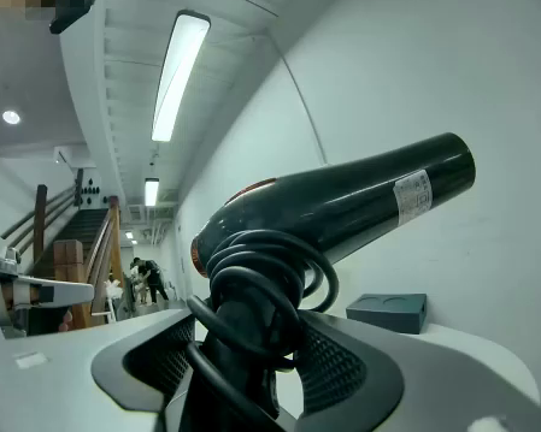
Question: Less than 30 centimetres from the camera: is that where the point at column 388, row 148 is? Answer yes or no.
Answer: no

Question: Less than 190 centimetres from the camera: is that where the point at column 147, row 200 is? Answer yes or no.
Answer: no

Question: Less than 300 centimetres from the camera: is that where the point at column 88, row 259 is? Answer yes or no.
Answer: yes

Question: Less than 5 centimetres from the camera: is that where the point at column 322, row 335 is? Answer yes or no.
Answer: no

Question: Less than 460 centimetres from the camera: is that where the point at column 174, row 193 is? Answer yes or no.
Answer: yes

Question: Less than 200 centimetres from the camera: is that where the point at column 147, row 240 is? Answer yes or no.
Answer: no

